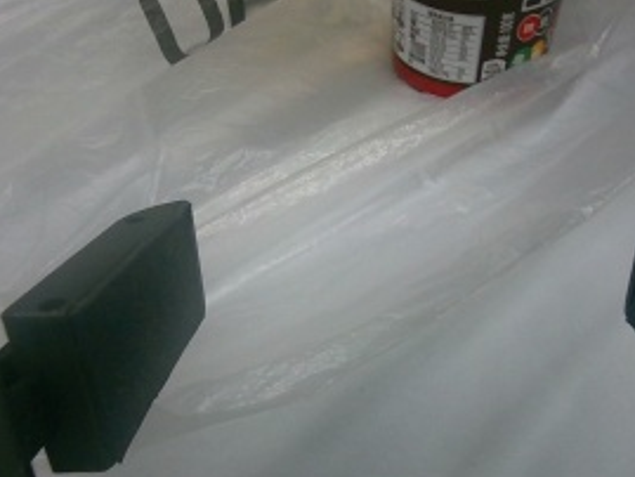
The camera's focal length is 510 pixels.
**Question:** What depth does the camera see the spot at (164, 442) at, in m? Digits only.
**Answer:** 0.129

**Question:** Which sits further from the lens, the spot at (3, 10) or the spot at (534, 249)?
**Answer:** spot at (3, 10)

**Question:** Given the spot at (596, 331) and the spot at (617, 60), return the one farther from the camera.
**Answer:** spot at (617, 60)

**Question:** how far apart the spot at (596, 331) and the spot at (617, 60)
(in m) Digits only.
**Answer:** 0.132

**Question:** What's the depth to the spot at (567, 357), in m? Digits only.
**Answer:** 0.124

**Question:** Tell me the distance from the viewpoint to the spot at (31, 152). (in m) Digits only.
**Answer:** 0.216

